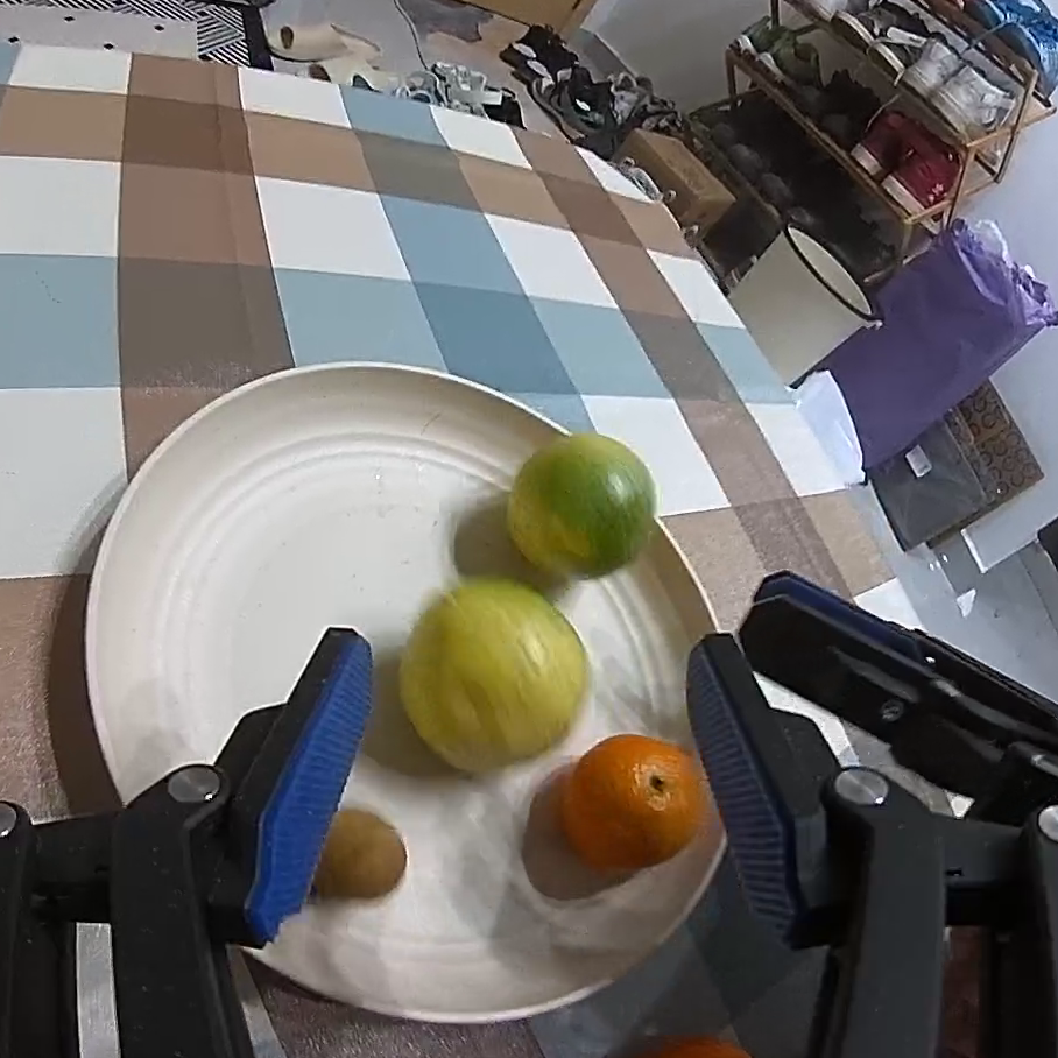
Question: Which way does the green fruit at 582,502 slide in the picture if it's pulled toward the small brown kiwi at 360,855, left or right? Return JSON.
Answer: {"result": "left"}

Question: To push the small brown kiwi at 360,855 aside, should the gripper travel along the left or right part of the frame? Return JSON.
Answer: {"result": "left"}

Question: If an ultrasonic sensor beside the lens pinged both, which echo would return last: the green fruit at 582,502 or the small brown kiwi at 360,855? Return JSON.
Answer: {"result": "the green fruit"}

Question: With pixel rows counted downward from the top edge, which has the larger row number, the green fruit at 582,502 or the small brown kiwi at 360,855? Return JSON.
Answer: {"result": "the small brown kiwi"}

